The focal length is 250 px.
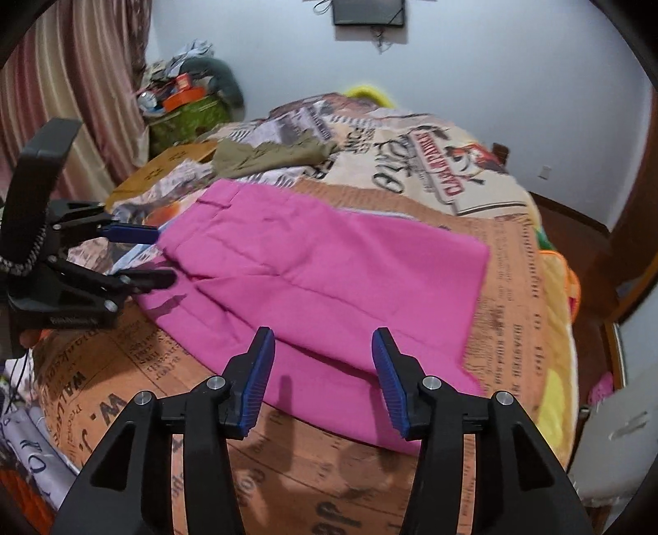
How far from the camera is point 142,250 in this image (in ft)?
0.861

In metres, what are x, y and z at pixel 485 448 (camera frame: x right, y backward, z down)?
(0.049, -0.051, 0.053)

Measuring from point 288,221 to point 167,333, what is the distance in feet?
0.551

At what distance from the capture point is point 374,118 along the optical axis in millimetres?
638

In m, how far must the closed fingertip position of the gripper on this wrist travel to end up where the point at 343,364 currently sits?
0.050

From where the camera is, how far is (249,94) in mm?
1418

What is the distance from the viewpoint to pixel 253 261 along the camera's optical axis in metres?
0.232

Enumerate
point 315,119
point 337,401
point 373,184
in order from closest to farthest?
point 337,401
point 373,184
point 315,119

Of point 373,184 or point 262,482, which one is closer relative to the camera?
point 262,482

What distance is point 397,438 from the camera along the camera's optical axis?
127 millimetres

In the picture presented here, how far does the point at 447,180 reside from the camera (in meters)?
0.410

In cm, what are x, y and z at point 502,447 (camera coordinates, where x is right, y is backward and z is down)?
(4.8, -4.3, 4.7)

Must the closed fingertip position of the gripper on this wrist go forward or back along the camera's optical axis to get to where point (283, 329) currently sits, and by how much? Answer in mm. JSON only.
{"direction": "forward", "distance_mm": 54}

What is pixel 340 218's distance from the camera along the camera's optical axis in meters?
0.282

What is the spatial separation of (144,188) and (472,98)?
1665 mm

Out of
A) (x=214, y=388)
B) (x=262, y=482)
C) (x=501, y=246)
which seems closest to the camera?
(x=214, y=388)

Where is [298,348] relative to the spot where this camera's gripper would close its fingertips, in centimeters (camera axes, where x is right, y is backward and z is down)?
(-1.8, -4.6, 1.7)

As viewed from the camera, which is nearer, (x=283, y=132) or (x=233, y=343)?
(x=233, y=343)

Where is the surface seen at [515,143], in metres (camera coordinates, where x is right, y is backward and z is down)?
(1.218, -1.088, -0.818)

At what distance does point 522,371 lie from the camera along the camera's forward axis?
7.21 inches

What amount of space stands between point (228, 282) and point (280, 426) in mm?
124

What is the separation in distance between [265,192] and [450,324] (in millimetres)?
250

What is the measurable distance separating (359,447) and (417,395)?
0.090 meters

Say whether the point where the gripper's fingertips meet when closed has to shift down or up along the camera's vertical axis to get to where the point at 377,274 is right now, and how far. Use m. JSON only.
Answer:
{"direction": "up", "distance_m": 0.035}

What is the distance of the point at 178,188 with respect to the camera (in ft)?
1.605

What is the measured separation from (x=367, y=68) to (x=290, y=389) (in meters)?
1.620

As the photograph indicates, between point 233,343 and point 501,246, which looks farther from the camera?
point 501,246
